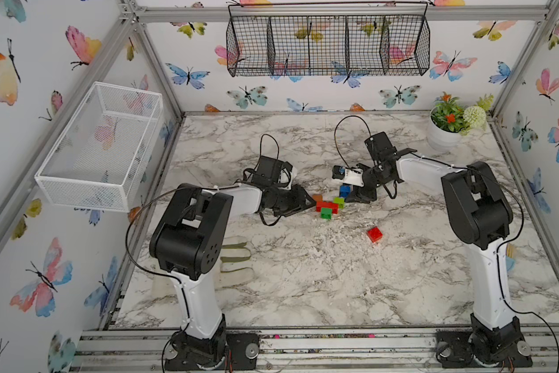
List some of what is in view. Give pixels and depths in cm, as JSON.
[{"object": "white mesh basket", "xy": [106, 147], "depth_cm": 88.0}, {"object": "potted artificial plant", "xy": [450, 121], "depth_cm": 100.8}, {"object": "aluminium base rail", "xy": [98, 353], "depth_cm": 76.1}, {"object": "black wire basket", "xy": [277, 39], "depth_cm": 100.2}, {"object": "green strap loop", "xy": [232, 258], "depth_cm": 89.0}]
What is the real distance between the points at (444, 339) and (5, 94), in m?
1.029
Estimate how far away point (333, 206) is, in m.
0.965
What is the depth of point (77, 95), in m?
0.724
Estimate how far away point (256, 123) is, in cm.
120.9
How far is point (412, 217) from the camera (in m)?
0.972
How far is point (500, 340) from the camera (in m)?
0.645
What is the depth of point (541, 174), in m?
1.036
